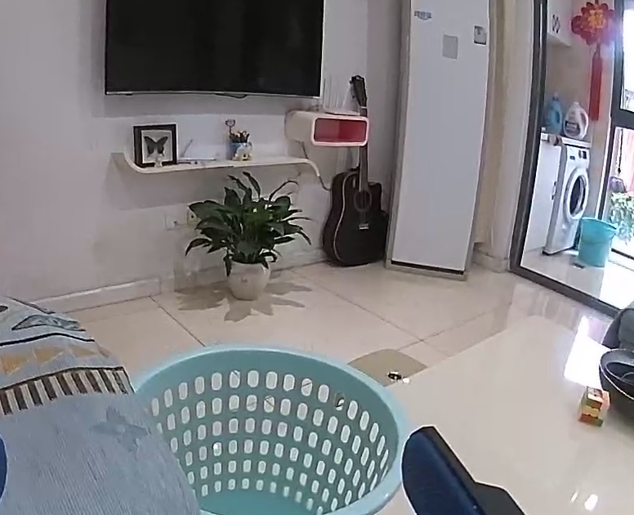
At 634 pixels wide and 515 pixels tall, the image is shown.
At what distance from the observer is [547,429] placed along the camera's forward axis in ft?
2.834

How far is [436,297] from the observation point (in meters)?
2.526

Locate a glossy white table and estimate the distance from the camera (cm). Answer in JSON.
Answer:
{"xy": [565, 450], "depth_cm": 80.6}

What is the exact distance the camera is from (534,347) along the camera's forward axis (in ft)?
3.867

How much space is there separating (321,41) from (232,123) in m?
0.641

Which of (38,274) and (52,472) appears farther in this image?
(38,274)

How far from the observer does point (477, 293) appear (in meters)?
2.674

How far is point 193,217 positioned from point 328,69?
3.492 ft

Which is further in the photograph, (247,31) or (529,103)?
(529,103)

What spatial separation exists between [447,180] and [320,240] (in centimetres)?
78.2

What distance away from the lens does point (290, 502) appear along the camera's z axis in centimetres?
56.7

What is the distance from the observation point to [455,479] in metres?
0.090

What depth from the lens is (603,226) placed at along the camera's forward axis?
3.455 m

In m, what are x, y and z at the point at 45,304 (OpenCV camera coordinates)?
(-1.110, 0.184, 1.851)

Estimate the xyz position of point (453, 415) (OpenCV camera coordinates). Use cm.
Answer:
(26.4, 28.3, 88.3)

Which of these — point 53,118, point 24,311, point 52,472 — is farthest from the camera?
point 53,118

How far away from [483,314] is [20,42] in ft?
7.765

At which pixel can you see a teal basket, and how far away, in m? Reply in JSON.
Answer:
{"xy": [277, 488], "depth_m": 0.575}

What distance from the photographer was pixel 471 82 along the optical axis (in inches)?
98.40
